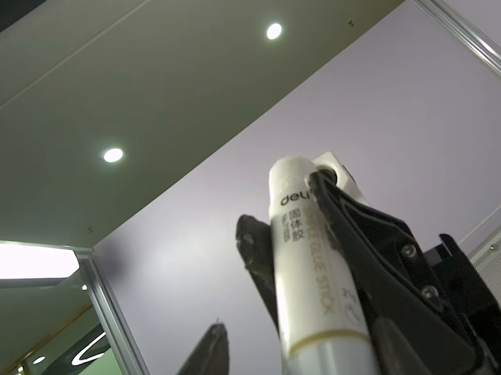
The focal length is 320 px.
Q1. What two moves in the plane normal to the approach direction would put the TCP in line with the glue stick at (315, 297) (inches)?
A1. right: 0.2 inches and up: 0.6 inches

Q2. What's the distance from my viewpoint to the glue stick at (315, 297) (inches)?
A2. ~3.4 inches

